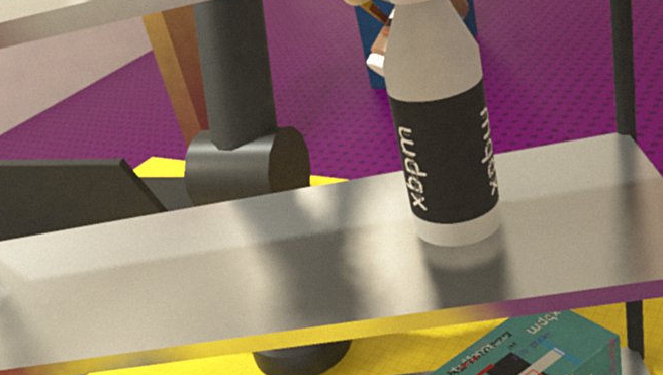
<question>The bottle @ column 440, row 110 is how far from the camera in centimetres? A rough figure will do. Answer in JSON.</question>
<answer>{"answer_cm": 37}</answer>
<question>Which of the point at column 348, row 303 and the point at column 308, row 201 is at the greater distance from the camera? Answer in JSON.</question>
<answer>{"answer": "point at column 308, row 201"}</answer>
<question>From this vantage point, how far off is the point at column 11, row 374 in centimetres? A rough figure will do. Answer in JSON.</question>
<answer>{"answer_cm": 40}</answer>
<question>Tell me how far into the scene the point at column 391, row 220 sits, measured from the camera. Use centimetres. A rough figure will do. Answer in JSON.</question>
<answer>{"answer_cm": 44}</answer>
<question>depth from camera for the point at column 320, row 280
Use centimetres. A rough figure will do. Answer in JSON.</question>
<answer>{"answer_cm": 41}</answer>
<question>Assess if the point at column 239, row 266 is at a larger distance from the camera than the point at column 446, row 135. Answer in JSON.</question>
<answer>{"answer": true}</answer>
